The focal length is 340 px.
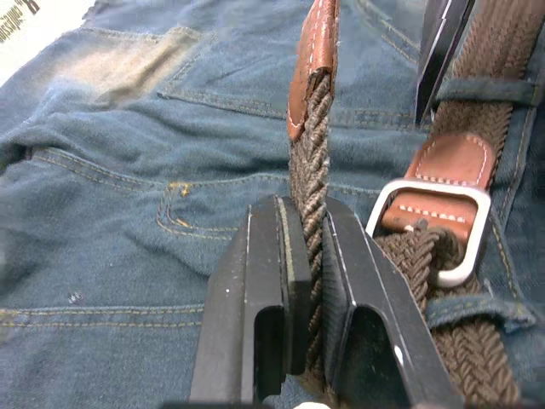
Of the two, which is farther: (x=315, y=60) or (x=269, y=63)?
(x=269, y=63)

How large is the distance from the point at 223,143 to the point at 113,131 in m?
0.096

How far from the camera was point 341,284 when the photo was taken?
0.201 feet

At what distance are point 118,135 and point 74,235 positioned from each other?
0.279 ft

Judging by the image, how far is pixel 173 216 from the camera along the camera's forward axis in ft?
0.675

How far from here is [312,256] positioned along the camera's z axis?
2.78 inches

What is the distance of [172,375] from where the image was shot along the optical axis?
0.503 ft

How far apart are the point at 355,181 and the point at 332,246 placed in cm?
12.0

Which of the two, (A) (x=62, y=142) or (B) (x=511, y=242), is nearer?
(B) (x=511, y=242)

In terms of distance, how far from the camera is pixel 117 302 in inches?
7.25

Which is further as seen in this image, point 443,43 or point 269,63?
point 269,63

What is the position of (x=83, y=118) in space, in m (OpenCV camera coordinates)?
(-0.153, -0.066, 0.273)

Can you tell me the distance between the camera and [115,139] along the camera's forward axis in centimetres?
26.0

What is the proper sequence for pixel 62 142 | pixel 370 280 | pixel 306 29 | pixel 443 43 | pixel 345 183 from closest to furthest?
pixel 370 280 < pixel 306 29 < pixel 443 43 < pixel 345 183 < pixel 62 142

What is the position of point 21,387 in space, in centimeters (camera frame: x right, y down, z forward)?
(-12.5, 9.4, 16.9)

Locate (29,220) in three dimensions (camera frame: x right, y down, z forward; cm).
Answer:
(-16.1, 1.3, 22.4)

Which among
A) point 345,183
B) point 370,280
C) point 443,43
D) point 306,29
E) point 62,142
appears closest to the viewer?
point 370,280

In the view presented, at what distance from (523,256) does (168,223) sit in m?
0.179

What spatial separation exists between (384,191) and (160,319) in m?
0.126

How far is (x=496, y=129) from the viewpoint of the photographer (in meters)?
0.156

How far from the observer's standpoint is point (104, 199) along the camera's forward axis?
0.234 metres

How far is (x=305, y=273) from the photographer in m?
0.063

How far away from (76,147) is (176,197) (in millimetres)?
103
